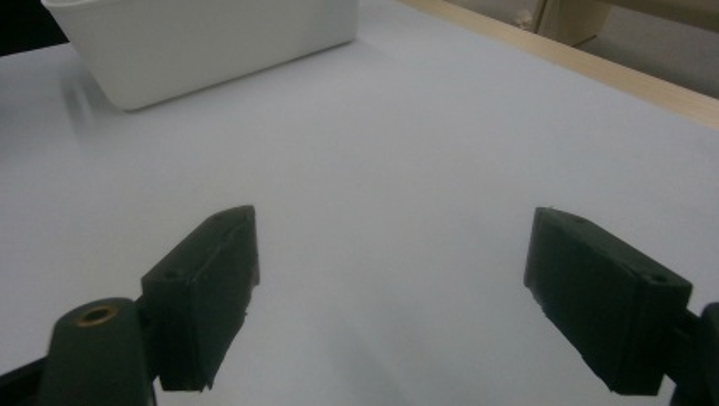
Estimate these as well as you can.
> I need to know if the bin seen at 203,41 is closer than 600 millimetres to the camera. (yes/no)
Yes.
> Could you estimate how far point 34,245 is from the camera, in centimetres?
Roughly 23.3 centimetres.
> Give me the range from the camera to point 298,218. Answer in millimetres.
242 millimetres.
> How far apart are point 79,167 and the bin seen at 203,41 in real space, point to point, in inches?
Roughly 5.8 inches in a straight line.
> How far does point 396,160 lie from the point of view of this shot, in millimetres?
Depth: 279 millimetres.
